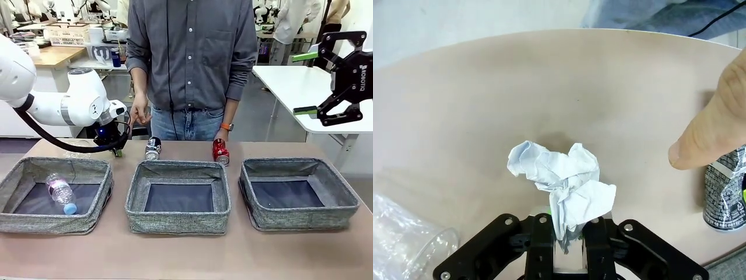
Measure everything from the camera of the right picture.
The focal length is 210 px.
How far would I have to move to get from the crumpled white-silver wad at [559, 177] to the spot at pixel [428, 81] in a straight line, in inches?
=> distance from the crumpled white-silver wad at [559, 177] to the spot at pixel [428, 81] is roughly 4.7 inches
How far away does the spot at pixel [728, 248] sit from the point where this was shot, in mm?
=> The spot at pixel [728, 248] lies at roughly 188 millimeters from the camera.
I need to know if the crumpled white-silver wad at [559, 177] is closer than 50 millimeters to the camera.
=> No
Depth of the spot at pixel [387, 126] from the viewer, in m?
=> The range from the camera to the spot at pixel [387, 126] is 0.135 meters.
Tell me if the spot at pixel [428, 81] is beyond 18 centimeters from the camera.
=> No
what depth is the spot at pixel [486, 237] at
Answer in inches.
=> The spot at pixel [486, 237] appears at a camera distance of 3.6 inches.
